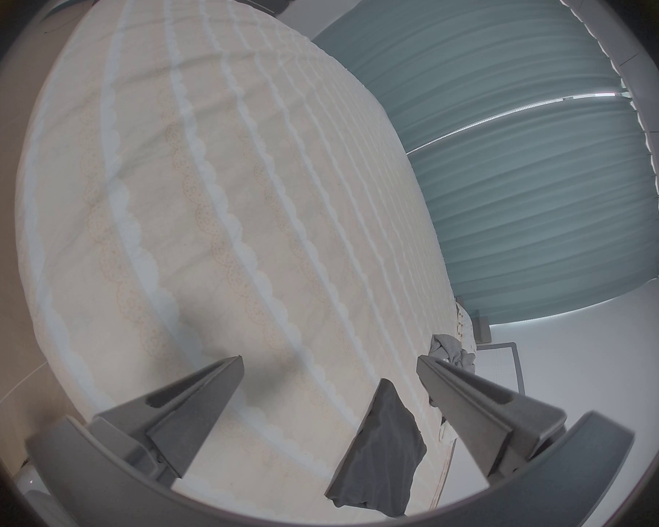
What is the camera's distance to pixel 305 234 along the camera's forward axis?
0.721 ft

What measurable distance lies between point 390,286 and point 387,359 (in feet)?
0.460

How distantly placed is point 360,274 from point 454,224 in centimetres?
148.6

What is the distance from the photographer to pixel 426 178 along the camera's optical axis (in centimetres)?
134.9

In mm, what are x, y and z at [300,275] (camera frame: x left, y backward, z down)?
(31, -200, 13)

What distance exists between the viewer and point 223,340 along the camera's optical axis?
12.5 cm

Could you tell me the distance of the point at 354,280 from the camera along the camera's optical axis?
274 mm

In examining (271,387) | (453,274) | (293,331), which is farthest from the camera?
(453,274)

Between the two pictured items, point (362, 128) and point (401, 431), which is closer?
point (401, 431)

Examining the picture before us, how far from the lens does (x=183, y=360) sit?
0.326 ft

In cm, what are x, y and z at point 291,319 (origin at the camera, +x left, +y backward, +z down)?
(3.8, -17.8, 5.4)

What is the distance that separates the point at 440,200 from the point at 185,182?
1654 millimetres

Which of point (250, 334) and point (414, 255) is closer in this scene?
point (250, 334)

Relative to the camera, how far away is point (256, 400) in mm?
129

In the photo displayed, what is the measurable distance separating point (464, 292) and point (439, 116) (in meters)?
1.508

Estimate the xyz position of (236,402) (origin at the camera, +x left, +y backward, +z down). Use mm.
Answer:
(73, -116, 108)

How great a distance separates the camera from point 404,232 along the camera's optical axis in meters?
0.523

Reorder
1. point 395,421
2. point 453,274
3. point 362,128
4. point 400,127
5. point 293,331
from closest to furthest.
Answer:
point 293,331, point 395,421, point 362,128, point 400,127, point 453,274

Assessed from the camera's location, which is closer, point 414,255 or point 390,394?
point 390,394

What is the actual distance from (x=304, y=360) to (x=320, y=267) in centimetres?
10.7

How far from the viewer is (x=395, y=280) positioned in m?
0.393

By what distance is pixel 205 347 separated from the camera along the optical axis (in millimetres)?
113

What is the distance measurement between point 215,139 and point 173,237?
0.360 ft
